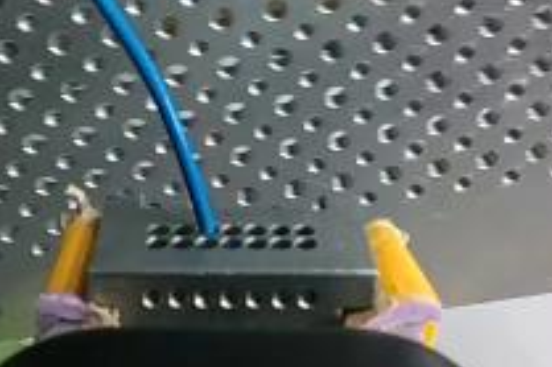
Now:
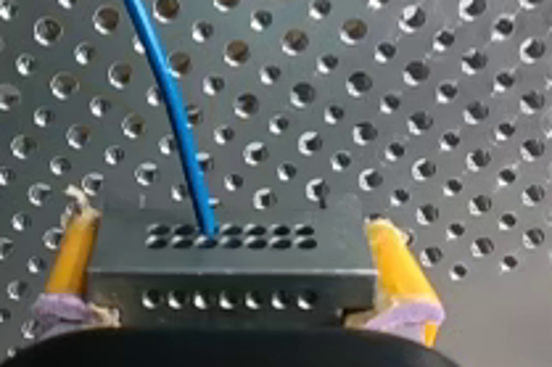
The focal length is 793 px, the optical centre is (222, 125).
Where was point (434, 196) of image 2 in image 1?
[445, 107]
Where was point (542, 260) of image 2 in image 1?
[543, 174]
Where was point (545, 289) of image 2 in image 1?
[544, 203]
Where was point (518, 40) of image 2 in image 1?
out of view
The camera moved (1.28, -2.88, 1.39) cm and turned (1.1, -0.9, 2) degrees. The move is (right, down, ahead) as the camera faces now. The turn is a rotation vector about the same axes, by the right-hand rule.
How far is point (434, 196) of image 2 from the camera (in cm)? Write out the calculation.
Match in image 1: (445, 107)
Lens distortion: small
Corrected for the turn = (445, 107) rotated by (-1.1, 0.9, -2) degrees = (458, 114)
Shift in y = 114 - 196 = -82 px
Pixels from centre = 114 - 125 = -11 px
Depth = (focal length · move down - pixels from centre · move ahead) / shift = (793 · (-2.88) - (-11) · 1.39) / (-82) = (-2283.84 - (-15.29)) / (-82) = -2268.55 / (-82) = 27.7 cm
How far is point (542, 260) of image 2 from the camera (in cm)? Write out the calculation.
Match in image 1: (543, 174)
Lens distortion: small
Corrected for the turn = (543, 174) rotated by (-1.1, 0.9, -2) degrees = (560, 178)
Shift in y = 178 - 260 = -82 px
Pixels from centre = 178 - 125 = 53 px
Depth = (focal length · move down - pixels from centre · move ahead) / shift = (793 · (-2.88) - 53 · 1.39) / (-82) = (-2283.84 - 73.67) / (-82) = -2357.51 / (-82) = 28.8 cm
